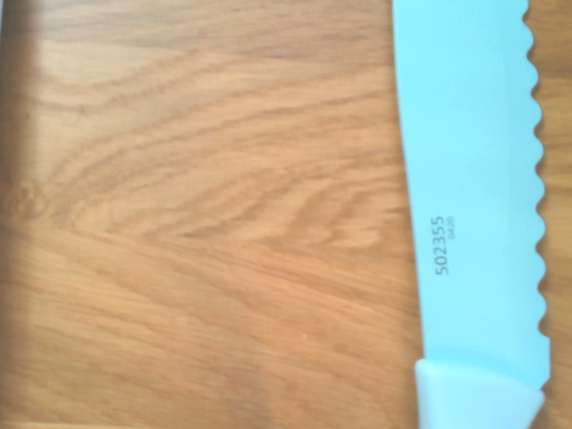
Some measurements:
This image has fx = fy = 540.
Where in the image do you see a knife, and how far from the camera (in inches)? (474, 206), 5.4 inches
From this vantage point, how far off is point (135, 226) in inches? 5.5 inches
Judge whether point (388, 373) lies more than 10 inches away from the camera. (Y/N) N
